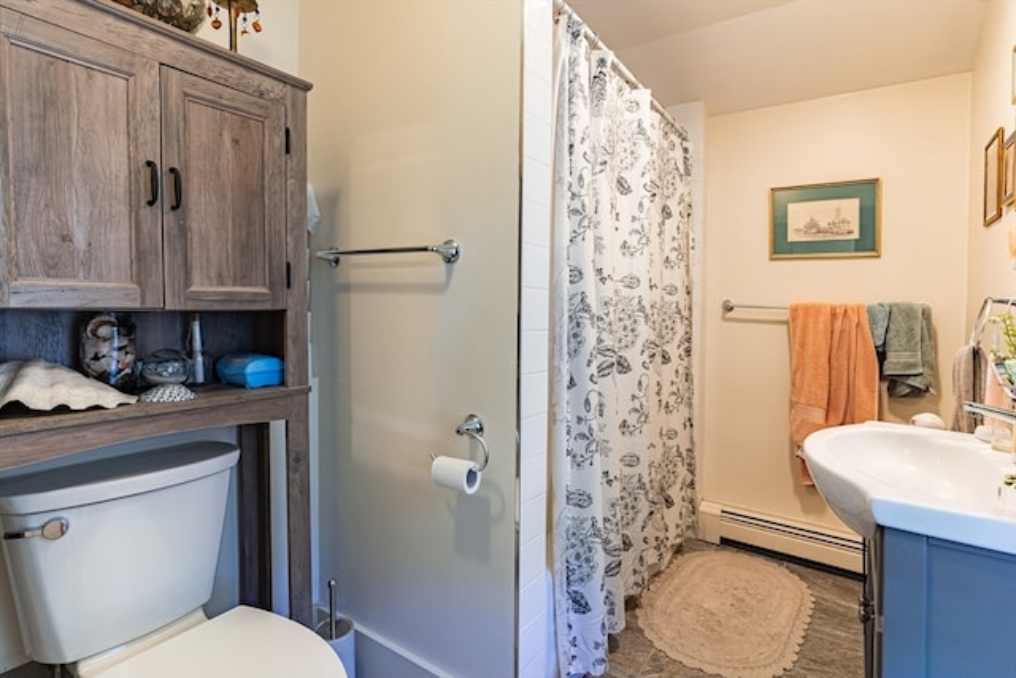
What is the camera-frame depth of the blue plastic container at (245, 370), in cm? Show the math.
Edges: (215, 370), (283, 370)
Real size parallel to the image plane ≈ 19.2 cm
Size in the image = 283 − 215 = 68 px
Focal length ≈ 510 px
Distance = focal length × real size ÷ size in the image = 510 × 19.2 ÷ 68 = 144.0 cm
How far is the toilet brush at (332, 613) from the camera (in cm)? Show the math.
Edges: (331, 578), (332, 639)
Real size parallel to the image plane ≈ 20.0 cm
Size in the image = √((332 − 331)² + (639 − 578)²) = 61 px
Distance = focal length × real size ÷ size in the image = 510 × 20.0 ÷ 61 = 167.2 cm
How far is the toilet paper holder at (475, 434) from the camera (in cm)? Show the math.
Edges: (462, 420), (488, 464)
Real size parallel to the image plane ≈ 14.1 cm
Size in the image = √((488 − 462)² + (464 − 420)²) = 51 px
Distance = focal length × real size ÷ size in the image = 510 × 14.1 ÷ 51 = 141.0 cm
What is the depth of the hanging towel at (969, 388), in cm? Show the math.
Edges: (970, 343), (962, 432)
Real size parallel to the image plane ≈ 25.8 cm
Size in the image = √((970 − 962)² + (432 − 343)²) = 89 px
Distance = focal length × real size ÷ size in the image = 510 × 25.8 ÷ 89 = 147.8 cm
